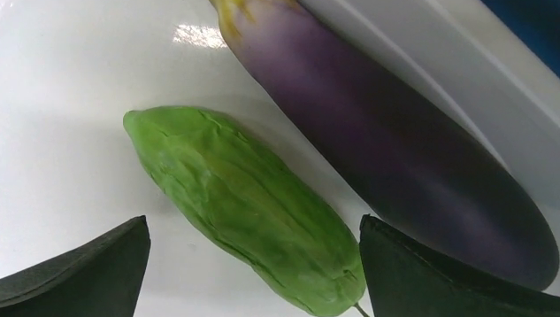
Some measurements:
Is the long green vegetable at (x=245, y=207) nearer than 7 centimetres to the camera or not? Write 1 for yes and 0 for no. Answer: 0
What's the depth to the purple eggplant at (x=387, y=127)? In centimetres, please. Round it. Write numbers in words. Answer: fifteen centimetres
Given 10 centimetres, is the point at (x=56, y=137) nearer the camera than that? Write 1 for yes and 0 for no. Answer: 0
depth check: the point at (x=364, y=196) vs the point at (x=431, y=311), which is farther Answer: the point at (x=364, y=196)
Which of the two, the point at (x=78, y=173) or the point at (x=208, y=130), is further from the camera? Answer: the point at (x=78, y=173)
